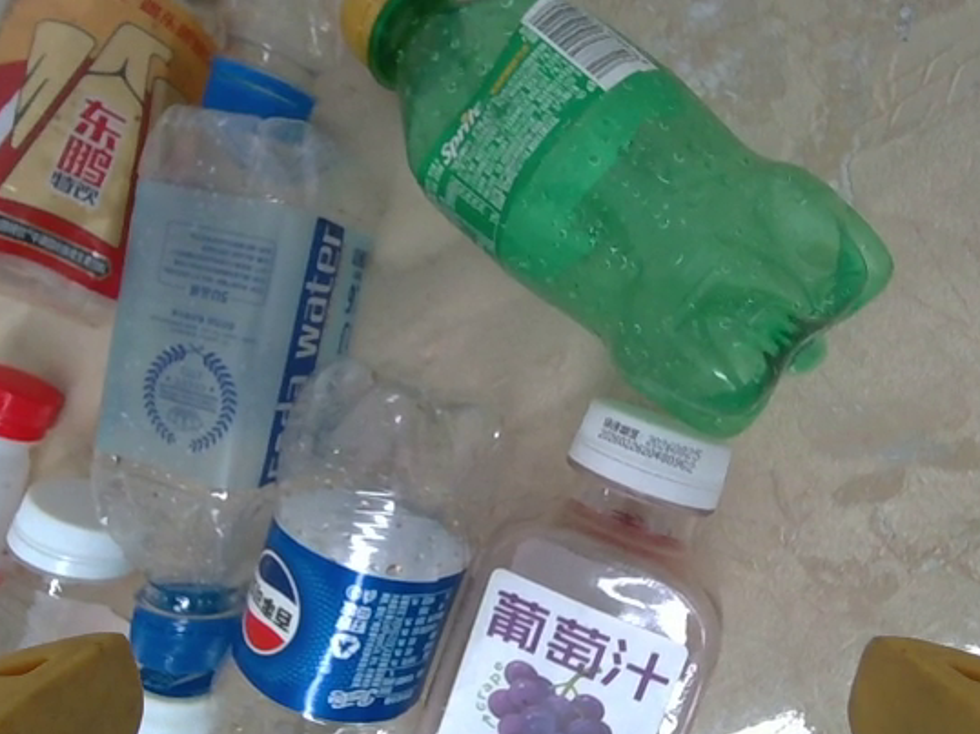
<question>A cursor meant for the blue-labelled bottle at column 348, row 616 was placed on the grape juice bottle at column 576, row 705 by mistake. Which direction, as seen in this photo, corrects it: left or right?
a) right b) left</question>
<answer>b</answer>
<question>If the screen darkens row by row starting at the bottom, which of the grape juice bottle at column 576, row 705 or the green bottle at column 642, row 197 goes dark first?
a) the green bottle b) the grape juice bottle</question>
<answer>b</answer>
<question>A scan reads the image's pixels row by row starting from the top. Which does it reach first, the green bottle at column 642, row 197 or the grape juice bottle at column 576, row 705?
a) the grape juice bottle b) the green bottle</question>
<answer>b</answer>
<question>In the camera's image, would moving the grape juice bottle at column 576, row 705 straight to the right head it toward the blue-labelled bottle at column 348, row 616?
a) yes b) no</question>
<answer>b</answer>
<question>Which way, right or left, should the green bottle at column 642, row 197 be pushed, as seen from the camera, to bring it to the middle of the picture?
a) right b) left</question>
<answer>b</answer>
